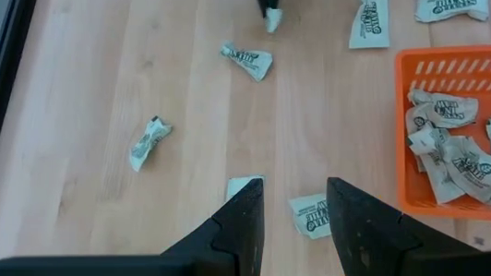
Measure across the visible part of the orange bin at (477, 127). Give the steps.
Physical size ≈ 11.3 cm
Edges: (477, 46), (477, 218)
Apparent size = 218 − 46 = 172 px
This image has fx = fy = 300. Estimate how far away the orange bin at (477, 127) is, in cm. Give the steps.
Depth = focal length × physical size / apparent size = 300 × 11.3 / 172 = 19.7 cm
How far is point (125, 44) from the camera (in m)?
0.355
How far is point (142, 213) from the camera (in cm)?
29.1
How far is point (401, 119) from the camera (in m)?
0.198
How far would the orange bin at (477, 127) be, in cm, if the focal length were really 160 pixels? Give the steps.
Depth = focal length × physical size / apparent size = 160 × 11.3 / 172 = 10.5 cm
